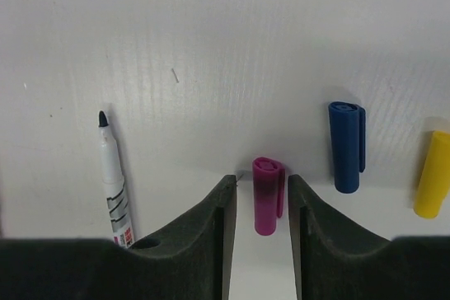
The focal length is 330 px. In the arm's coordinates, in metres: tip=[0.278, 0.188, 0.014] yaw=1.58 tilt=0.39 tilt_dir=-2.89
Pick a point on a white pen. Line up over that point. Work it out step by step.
White pen: at (111, 166)
Spot straight below the gripper: (261, 181)
Gap right in the picture ≈ -0.070 m
Gap up in the picture ≈ 0.006 m
Picture right, in the arm's axes = (cos(yaw), sin(yaw)) = (cos(1.58), sin(1.58)) = (-0.009, 1.000)
Picture up, in the arm's axes = (-sin(yaw), cos(yaw)) = (-1.000, -0.009)
Move = gap right · picture right + gap up · picture up = -0.070 · (-0.009, 1.000) + 0.006 · (-1.000, -0.009) = (-0.005, -0.070) m
Goal = tip + move = (0.278, 0.188) + (-0.005, -0.070) = (0.273, 0.118) m
Length of the move = √((-0.005)² + (-0.070)²) = 0.070 m
Lined up already (within 0.02 m)? 0.070 ≥ 0.02, so no
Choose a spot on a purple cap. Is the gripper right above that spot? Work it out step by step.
Purple cap: at (269, 171)
Spot straight below the gripper: (261, 181)
Gap right in the picture ≈ 0.003 m
Gap up in the picture ≈ 0.008 m
Picture right, in the arm's axes = (cos(yaw), sin(yaw)) = (cos(1.58), sin(1.58)) = (-0.009, 1.000)
Picture up, in the arm's axes = (-sin(yaw), cos(yaw)) = (-1.000, -0.009)
Move = gap right · picture right + gap up · picture up = 0.003 · (-0.009, 1.000) + 0.008 · (-1.000, -0.009) = (-0.008, 0.003) m
Goal = tip + move = (0.278, 0.188) + (-0.008, 0.003) = (0.270, 0.191) m
Length of the move = √((-0.008)² + 0.003²) = 0.009 m
Lined up (within 0.02 m)? 0.009 < 0.02, so yes
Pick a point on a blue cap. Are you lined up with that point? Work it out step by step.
Blue cap: at (345, 115)
Spot straight below the gripper: (261, 181)
Gap right in the picture ≈ 0.032 m
Gap up in the picture ≈ 0.037 m
Picture right, in the arm's axes = (cos(yaw), sin(yaw)) = (cos(1.58), sin(1.58)) = (-0.009, 1.000)
Picture up, in the arm's axes = (-sin(yaw), cos(yaw)) = (-1.000, -0.009)
Move = gap right · picture right + gap up · picture up = 0.032 · (-0.009, 1.000) + 0.037 · (-1.000, -0.009) = (-0.037, 0.032) m
Goal = tip + move = (0.278, 0.188) + (-0.037, 0.032) = (0.241, 0.220) m
Length of the move = √((-0.037)² + 0.032²) = 0.049 m
Lined up (within 0.02 m)? 0.049 ≥ 0.02, so no
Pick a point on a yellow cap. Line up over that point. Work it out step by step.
Yellow cap: at (446, 148)
Spot straight below the gripper: (261, 181)
Gap right in the picture ≈ 0.074 m
Gap up in the picture ≈ 0.023 m
Picture right, in the arm's axes = (cos(yaw), sin(yaw)) = (cos(1.58), sin(1.58)) = (-0.009, 1.000)
Picture up, in the arm's axes = (-sin(yaw), cos(yaw)) = (-1.000, -0.009)
Move = gap right · picture right + gap up · picture up = 0.074 · (-0.009, 1.000) + 0.023 · (-1.000, -0.009) = (-0.024, 0.074) m
Goal = tip + move = (0.278, 0.188) + (-0.024, 0.074) = (0.254, 0.262) m
Length of the move = √((-0.024)² + 0.074²) = 0.078 m
Lined up already (within 0.02 m)? 0.078 ≥ 0.02, so no
